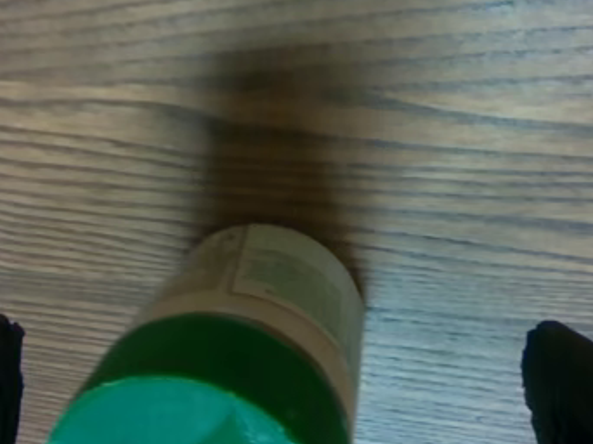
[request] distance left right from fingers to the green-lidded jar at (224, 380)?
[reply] left by 1.2 centimetres
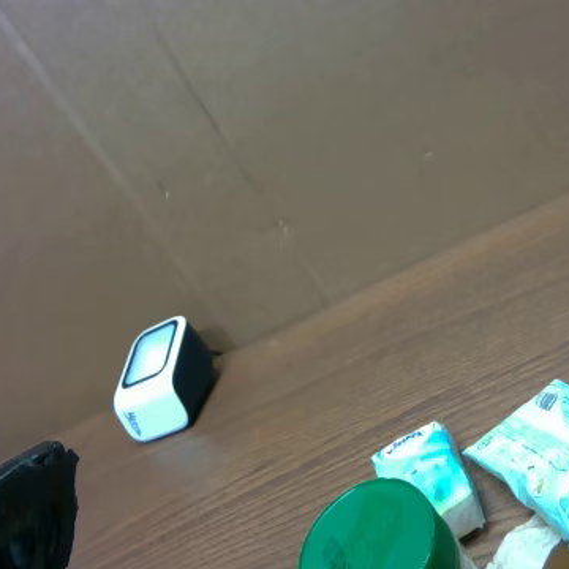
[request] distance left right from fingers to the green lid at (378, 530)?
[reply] right by 1.4 centimetres
